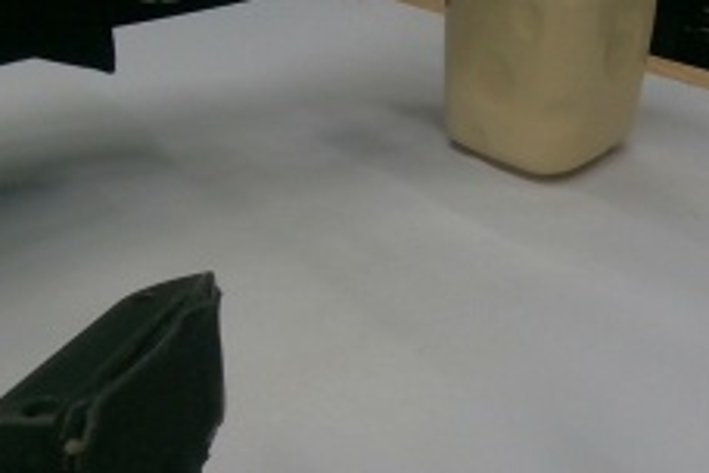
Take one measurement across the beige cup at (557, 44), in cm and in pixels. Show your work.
True span ~ 9.9 cm
Opposite edges: (447, 31), (647, 55)
Span in the image = sqrt((647 - 447)**2 + (55 - 31)**2) = 201 px
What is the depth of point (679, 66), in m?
0.55
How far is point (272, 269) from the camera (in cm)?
27.8
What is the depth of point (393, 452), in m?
0.20
